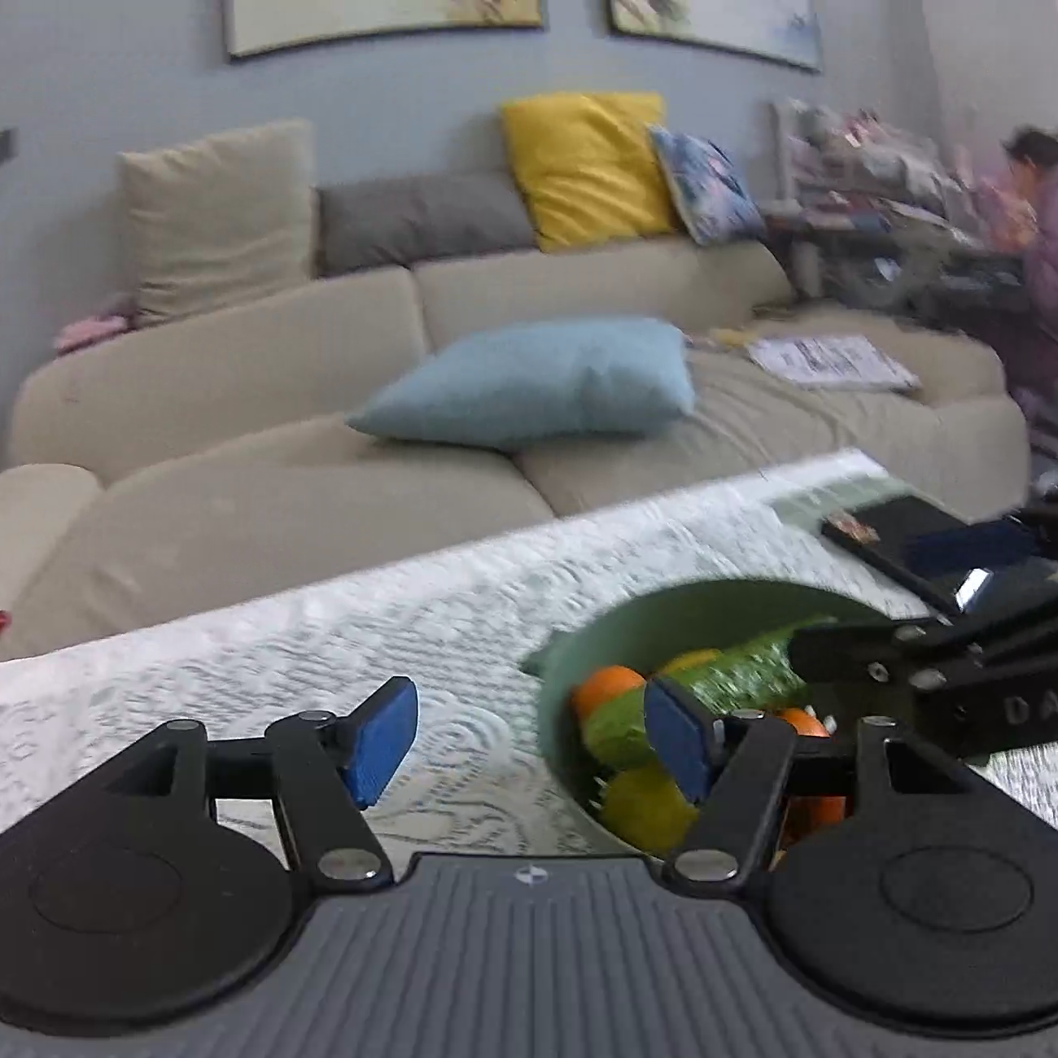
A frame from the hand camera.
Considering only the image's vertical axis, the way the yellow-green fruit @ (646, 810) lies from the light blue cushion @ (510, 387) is down.
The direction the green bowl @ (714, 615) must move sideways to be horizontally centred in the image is left.
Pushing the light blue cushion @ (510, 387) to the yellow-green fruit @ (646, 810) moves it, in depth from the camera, closer
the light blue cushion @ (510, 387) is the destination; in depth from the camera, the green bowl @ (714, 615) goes farther
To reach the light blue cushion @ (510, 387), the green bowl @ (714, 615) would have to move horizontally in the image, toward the left.
